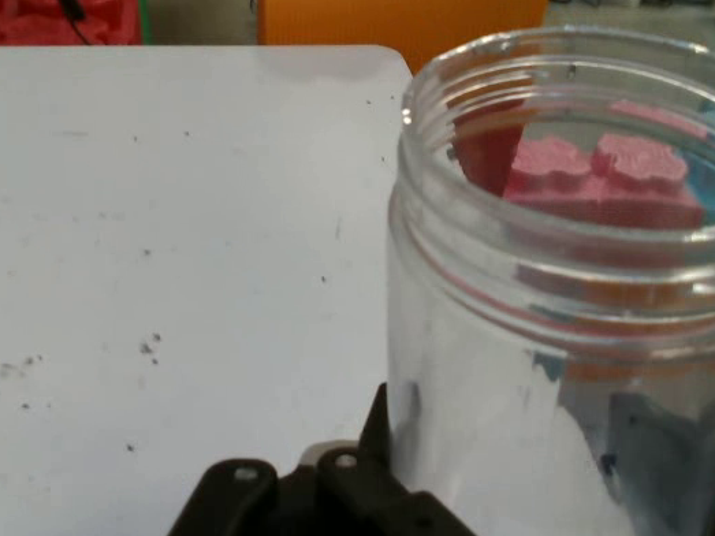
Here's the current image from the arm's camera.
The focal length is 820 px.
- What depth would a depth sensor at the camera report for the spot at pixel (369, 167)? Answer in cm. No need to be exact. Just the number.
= 65
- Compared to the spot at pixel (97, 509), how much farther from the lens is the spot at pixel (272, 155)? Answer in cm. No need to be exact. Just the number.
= 26
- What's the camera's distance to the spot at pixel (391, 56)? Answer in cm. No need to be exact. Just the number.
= 81
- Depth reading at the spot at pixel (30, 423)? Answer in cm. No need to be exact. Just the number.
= 43
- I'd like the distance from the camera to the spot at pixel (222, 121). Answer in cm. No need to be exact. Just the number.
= 69
